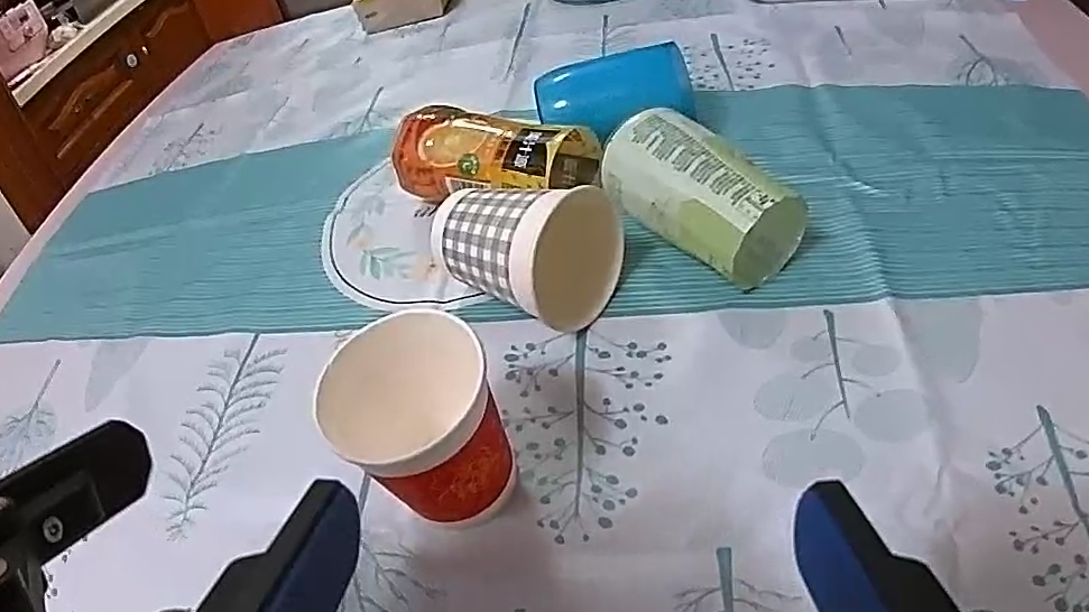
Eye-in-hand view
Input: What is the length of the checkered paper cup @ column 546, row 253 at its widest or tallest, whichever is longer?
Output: Approx. 96 mm
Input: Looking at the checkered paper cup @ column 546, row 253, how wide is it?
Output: Approx. 59 mm
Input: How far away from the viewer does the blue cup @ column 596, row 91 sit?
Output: Approx. 426 mm
